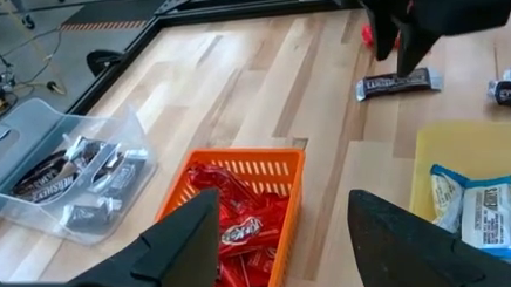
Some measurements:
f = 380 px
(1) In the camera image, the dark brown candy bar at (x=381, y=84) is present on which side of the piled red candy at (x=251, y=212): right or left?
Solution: Right
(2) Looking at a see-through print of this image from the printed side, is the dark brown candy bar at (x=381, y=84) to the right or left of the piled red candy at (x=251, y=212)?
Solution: Right
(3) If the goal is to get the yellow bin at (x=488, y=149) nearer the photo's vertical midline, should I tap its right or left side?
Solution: Right
